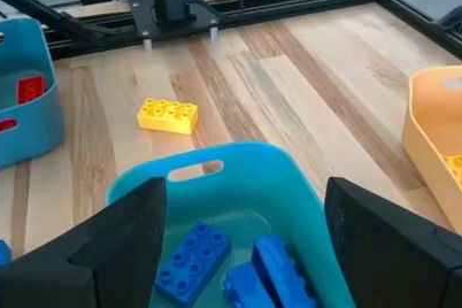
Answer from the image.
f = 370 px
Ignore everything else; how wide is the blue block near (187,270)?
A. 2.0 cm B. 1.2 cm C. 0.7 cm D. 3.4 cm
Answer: D
